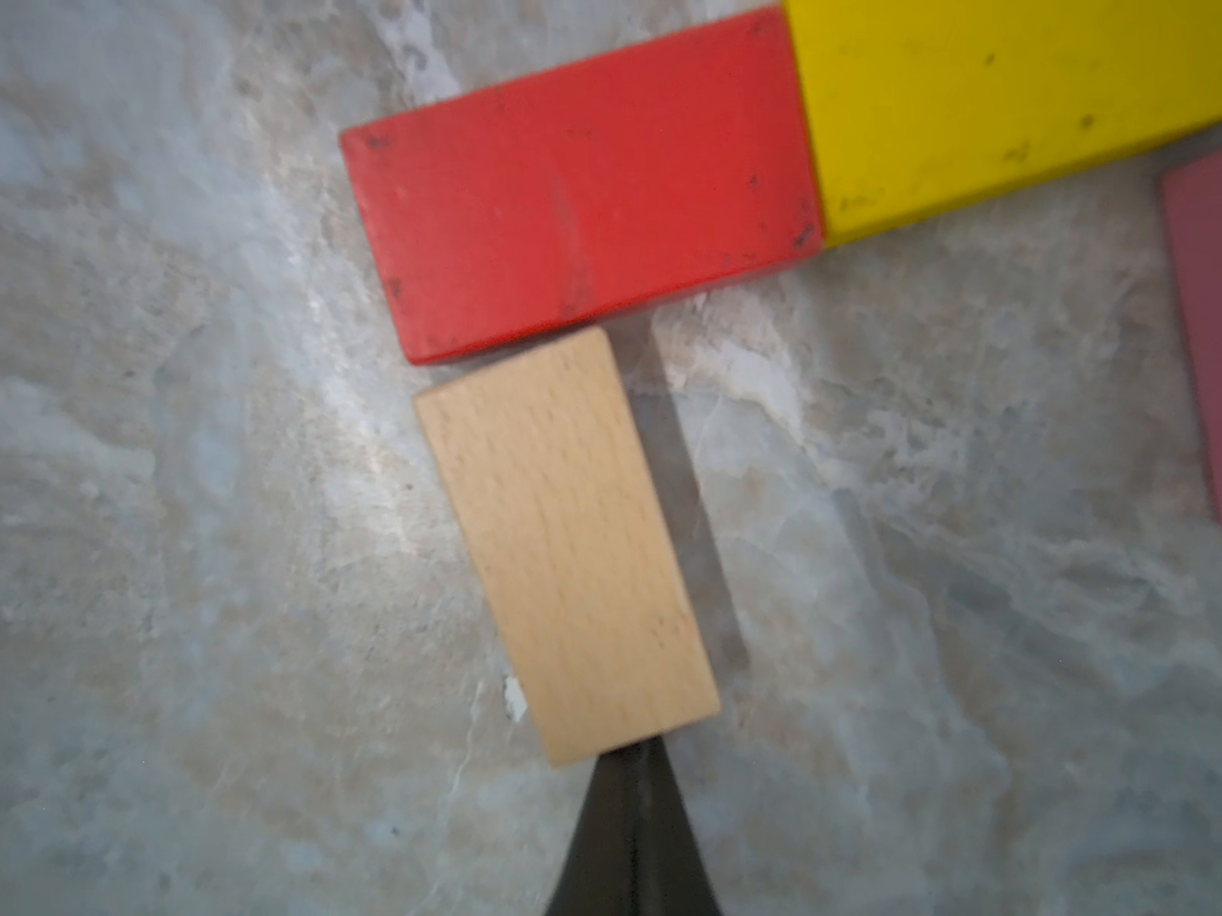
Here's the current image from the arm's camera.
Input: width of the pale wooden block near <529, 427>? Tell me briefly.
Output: Somewhere near 2.8 cm.
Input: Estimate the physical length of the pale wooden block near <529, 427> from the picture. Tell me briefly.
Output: Maybe 5.7 cm.
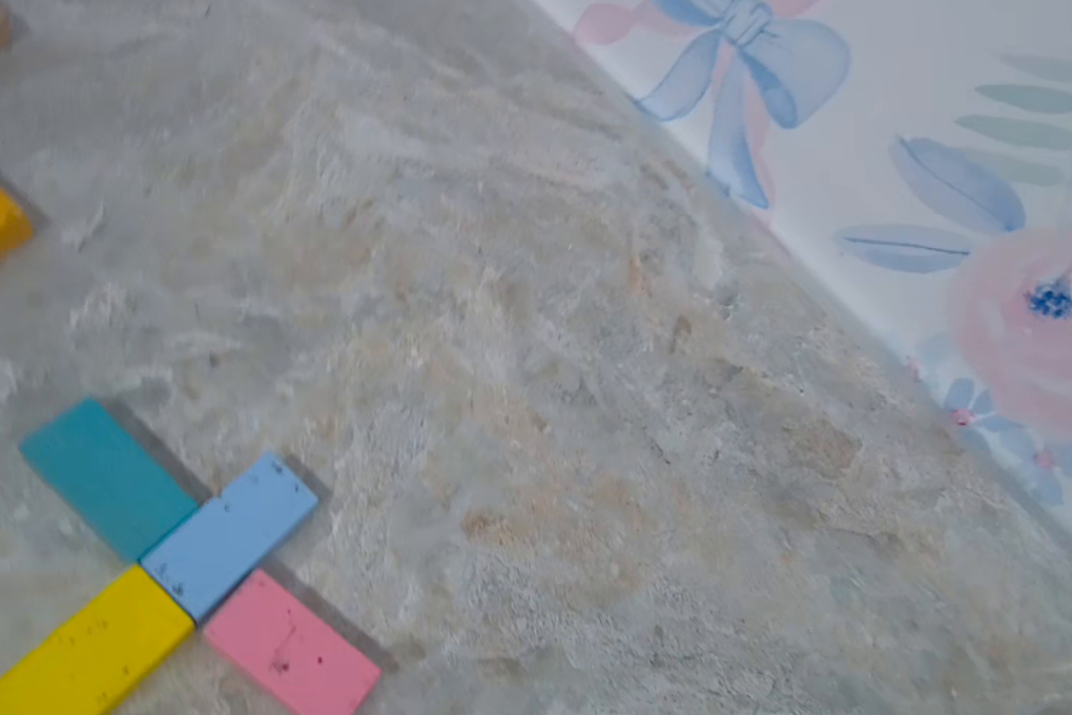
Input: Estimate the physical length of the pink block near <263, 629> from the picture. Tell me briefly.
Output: Maybe 6.0 cm.
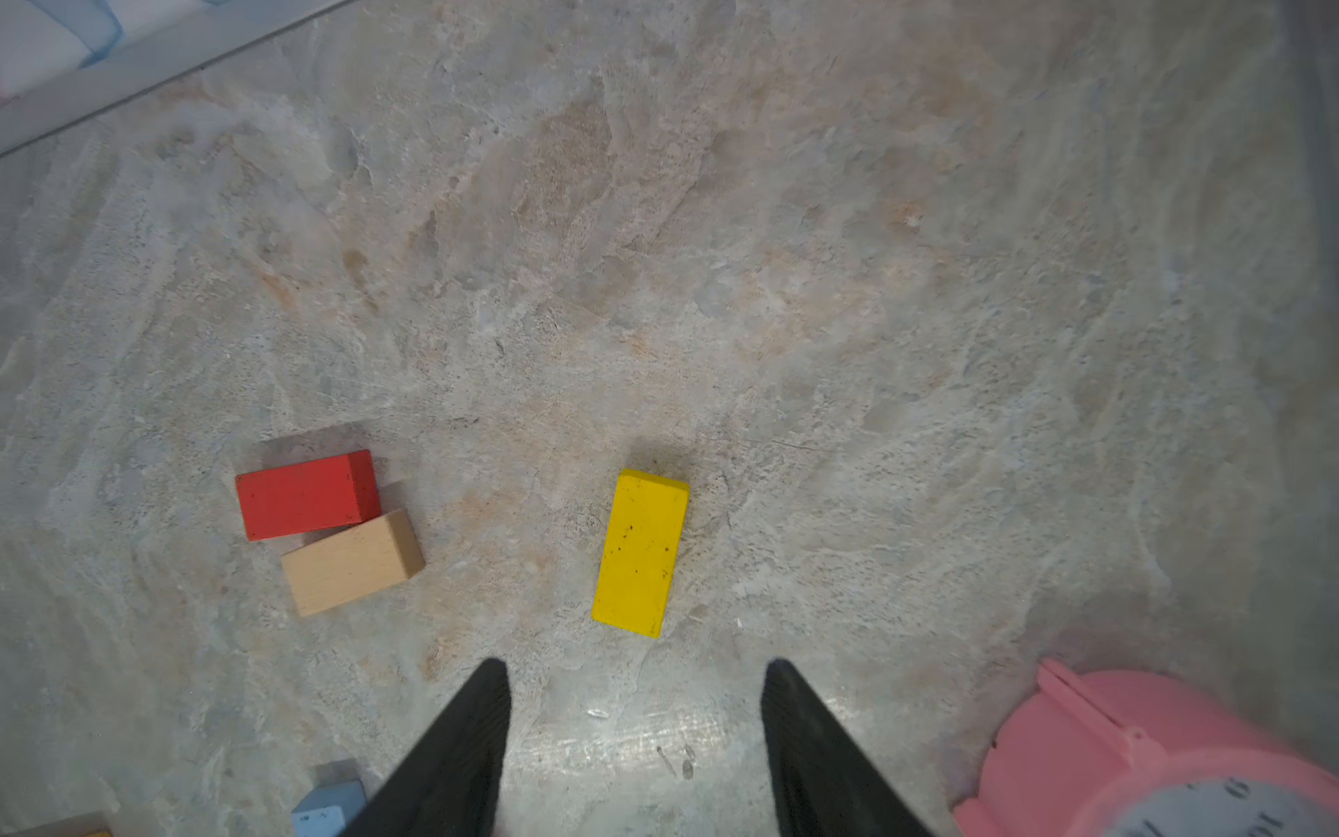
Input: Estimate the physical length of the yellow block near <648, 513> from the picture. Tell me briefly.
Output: Maybe 6.3 cm.
